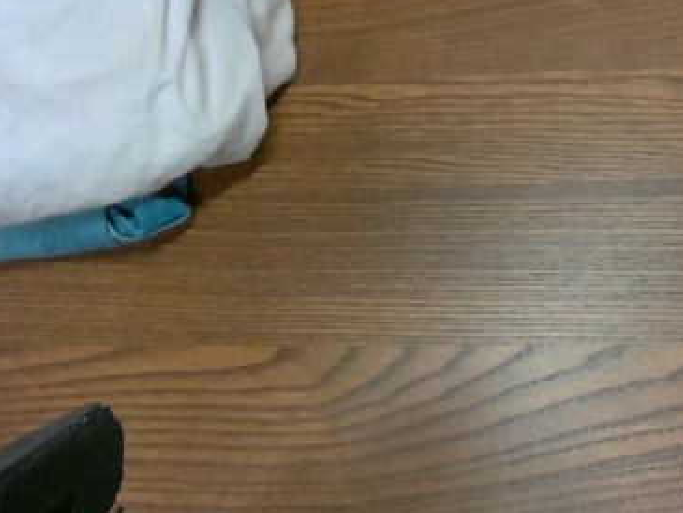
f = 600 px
> Distance of pixel (576,409) from the lens in m?
The camera is separated from pixel (576,409) by 0.296 m.
> camera to pixel (90,82) distance pls
(in m)
In camera coordinates, pixel (90,82) has a depth of 0.316 m.
> Under 0.6 m from the camera, pixel (618,249)?
Yes
> What is the distance between the camera and pixel (82,263) in m?
The camera is separated from pixel (82,263) by 0.373 m.
